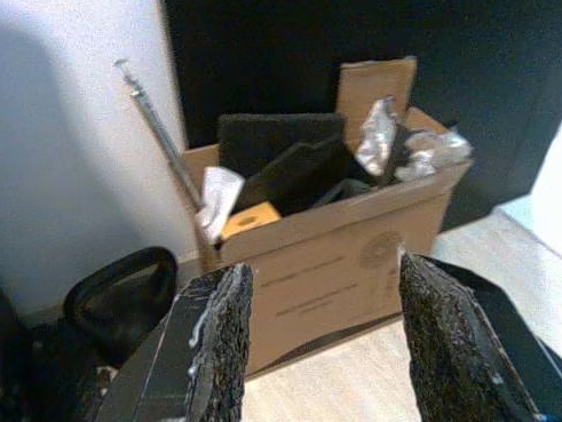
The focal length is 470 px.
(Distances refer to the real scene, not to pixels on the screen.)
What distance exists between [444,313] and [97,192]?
87.6 centimetres

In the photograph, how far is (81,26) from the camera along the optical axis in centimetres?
72.2

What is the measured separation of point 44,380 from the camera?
2.777 feet

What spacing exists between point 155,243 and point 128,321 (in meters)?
0.200

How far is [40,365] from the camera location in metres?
0.870

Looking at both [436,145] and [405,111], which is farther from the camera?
[405,111]

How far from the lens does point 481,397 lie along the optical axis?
0.066 m

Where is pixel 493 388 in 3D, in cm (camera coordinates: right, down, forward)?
(2.9, 2.5, 6.3)

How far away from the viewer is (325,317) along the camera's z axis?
85.6 centimetres

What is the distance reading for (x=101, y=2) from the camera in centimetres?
71.4

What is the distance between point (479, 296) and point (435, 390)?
20 mm

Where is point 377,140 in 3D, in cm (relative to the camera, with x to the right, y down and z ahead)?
(16.6, -12.3, 81.1)

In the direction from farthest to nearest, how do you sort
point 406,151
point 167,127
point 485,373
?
point 167,127 > point 406,151 > point 485,373

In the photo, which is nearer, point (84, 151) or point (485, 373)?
point (485, 373)

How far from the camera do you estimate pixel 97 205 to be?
0.883m

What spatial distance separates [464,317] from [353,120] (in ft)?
2.592

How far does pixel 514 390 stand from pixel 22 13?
0.803 m

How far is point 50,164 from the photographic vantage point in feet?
2.662

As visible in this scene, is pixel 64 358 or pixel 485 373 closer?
pixel 485 373

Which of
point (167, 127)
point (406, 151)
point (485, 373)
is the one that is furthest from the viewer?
point (167, 127)

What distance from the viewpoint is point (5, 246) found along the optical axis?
0.850 m

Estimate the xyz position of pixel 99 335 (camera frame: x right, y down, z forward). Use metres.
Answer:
(-0.328, 0.224, 0.826)

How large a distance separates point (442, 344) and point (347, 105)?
0.775 metres
